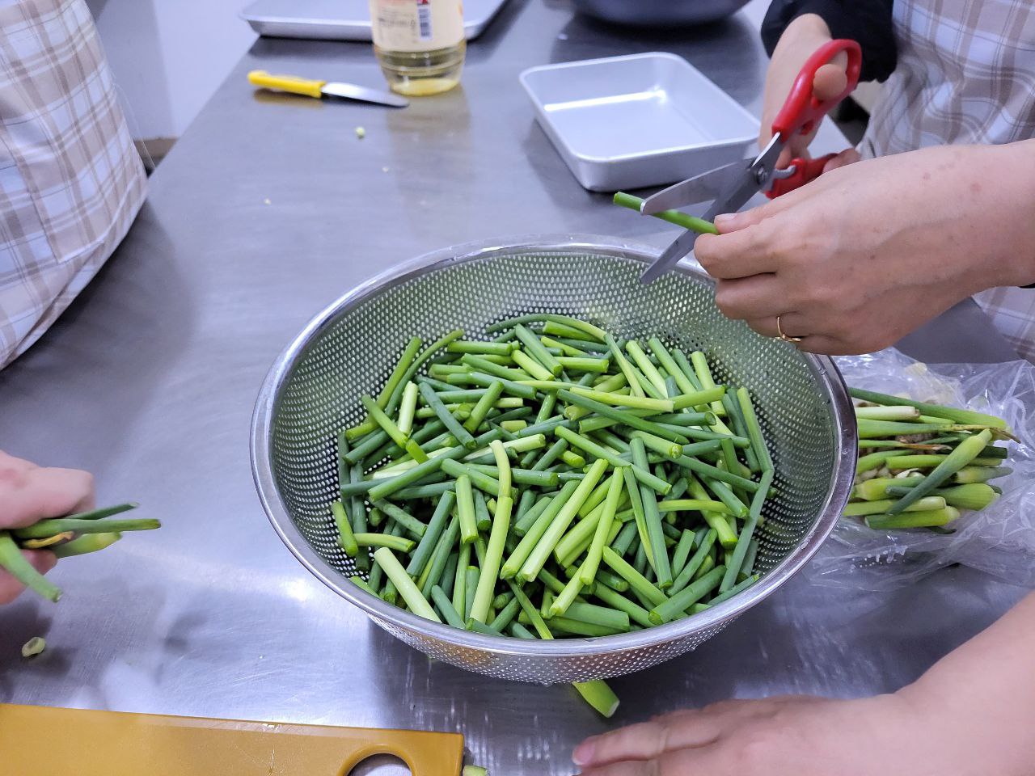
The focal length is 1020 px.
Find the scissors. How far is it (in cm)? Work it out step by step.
Location: (764, 163)
Endpoints: (640, 277), (861, 56)
Apparent span = √((861 - 640)² + (277 - 56)²) = 313 px
Actual span ≈ 19.5 cm
Depth = focal length · actual span / apparent span = 1020 · 19.5 / 313 = 63.5 cm
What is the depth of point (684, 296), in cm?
66.3
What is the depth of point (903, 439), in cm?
59.6
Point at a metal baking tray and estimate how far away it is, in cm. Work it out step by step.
Location: (636, 120)
Endpoints: (533, 103), (757, 137)
Apparent span = √((757 - 533)² + (137 - 103)²) = 227 px
Actual span ≈ 21.7 cm
Depth = focal length · actual span / apparent span = 1020 · 21.7 / 227 = 97.5 cm
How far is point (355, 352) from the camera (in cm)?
64.5
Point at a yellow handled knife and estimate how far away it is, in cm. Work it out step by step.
Location: (325, 89)
Endpoints: (248, 77), (407, 102)
Apparent span = √((407 - 248)² + (102 - 77)²) = 161 px
Actual span ≈ 16.7 cm
Depth = focal length · actual span / apparent span = 1020 · 16.7 / 161 = 105.8 cm
